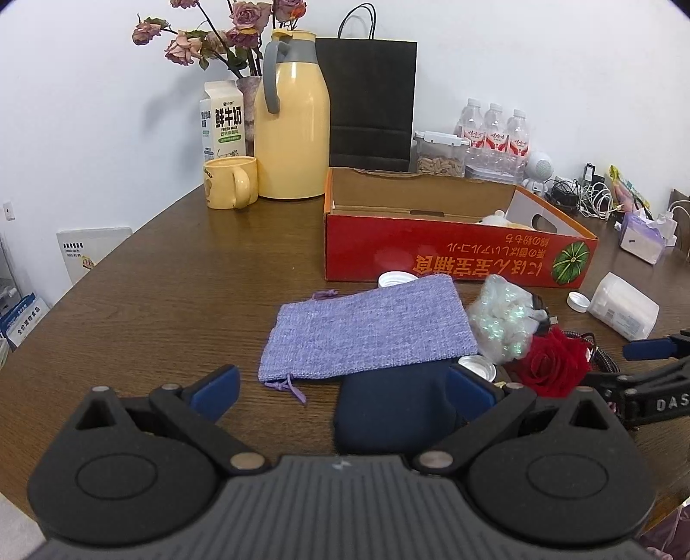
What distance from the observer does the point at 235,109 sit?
545 millimetres

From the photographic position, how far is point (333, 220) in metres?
0.282

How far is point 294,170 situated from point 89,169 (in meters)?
0.788

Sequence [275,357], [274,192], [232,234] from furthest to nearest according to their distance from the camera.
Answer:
[274,192]
[232,234]
[275,357]

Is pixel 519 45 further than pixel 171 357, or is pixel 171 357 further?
pixel 519 45

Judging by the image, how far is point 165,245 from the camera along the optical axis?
1.277 feet

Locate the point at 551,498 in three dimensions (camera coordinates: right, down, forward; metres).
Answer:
(0.038, 0.039, 0.040)

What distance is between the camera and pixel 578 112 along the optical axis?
1.999 ft

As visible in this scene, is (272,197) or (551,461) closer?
(551,461)

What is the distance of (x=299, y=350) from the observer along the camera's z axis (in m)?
0.217

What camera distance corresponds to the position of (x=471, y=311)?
0.728ft

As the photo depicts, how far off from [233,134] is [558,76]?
82.9 cm

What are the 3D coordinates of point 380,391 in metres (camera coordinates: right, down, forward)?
(0.021, 0.057, 0.171)

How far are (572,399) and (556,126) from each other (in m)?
0.895

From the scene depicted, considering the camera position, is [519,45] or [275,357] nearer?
[275,357]

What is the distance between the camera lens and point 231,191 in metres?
0.484

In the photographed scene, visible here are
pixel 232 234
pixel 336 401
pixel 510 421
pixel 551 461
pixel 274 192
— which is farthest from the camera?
pixel 274 192

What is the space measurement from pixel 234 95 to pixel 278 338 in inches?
21.25

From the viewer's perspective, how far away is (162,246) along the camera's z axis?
389mm

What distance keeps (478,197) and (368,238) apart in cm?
30.7

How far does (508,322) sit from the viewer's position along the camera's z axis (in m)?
0.206

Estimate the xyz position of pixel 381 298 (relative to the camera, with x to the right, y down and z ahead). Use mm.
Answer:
(30, 7, 245)

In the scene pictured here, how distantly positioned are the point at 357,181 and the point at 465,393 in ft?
1.378
